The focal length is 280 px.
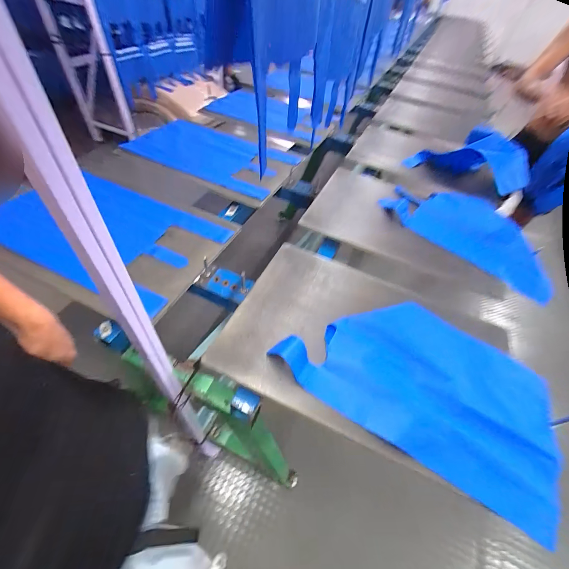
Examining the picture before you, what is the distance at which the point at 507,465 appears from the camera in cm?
50.6

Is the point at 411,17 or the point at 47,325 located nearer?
the point at 47,325

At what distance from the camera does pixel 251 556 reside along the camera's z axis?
1030 mm

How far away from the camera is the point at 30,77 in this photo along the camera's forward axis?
0.180 meters

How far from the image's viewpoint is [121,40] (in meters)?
2.077

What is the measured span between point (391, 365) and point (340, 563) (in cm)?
95.1

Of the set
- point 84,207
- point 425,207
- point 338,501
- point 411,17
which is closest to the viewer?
point 84,207

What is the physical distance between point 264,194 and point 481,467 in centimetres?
88.4

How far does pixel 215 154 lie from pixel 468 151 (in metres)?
0.968

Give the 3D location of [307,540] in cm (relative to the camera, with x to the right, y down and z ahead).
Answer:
(8.5, 95.1, 104.7)

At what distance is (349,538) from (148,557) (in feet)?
3.108

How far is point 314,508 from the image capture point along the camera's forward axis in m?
1.084

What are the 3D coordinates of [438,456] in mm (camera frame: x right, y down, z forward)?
(272, 306, 500)

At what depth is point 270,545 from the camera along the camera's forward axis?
104.7cm

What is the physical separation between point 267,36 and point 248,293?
477 millimetres

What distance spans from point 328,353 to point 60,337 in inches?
18.50

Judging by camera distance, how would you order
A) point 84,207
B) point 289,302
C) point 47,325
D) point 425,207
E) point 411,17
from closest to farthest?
1. point 84,207
2. point 47,325
3. point 289,302
4. point 425,207
5. point 411,17

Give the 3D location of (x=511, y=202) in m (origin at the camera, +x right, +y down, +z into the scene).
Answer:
(1.297, -0.470, 1.614)

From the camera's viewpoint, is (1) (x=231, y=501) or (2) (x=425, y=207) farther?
(1) (x=231, y=501)

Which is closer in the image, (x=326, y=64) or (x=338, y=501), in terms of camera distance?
(x=326, y=64)

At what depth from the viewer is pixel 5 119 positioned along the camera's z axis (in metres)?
0.189

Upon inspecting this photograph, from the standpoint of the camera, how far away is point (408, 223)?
918 mm

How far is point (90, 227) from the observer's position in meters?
0.269
